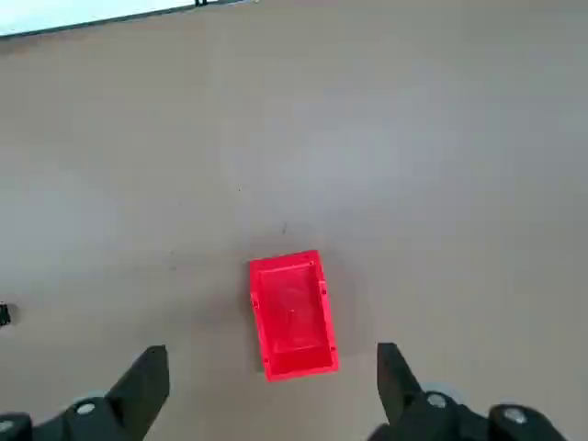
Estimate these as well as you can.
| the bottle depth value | Not visible. |
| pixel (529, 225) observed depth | 59 cm. |
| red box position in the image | (292, 315) |
